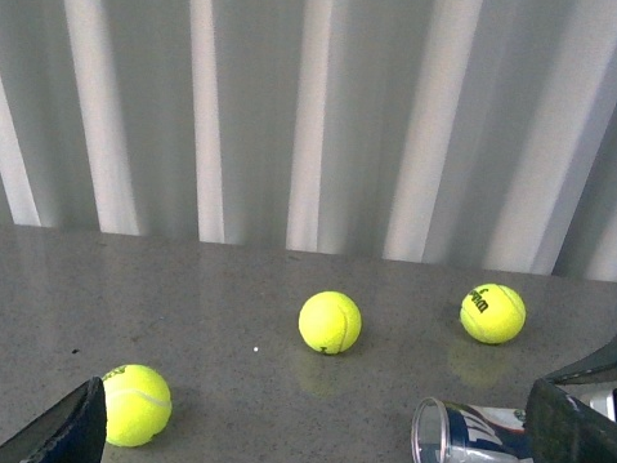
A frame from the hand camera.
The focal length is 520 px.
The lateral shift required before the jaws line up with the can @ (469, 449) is 5.4 in to the right.
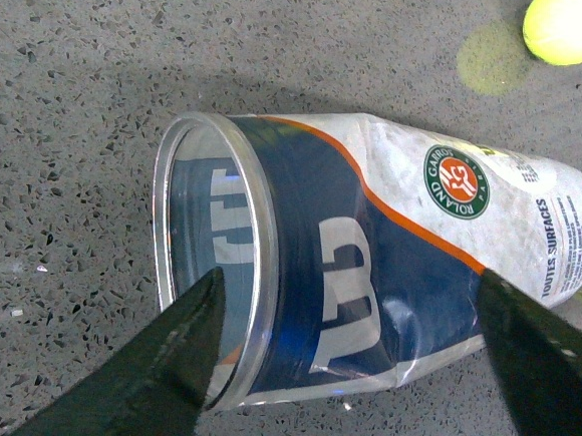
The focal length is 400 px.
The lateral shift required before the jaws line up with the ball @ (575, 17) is 7.2 in to the right.
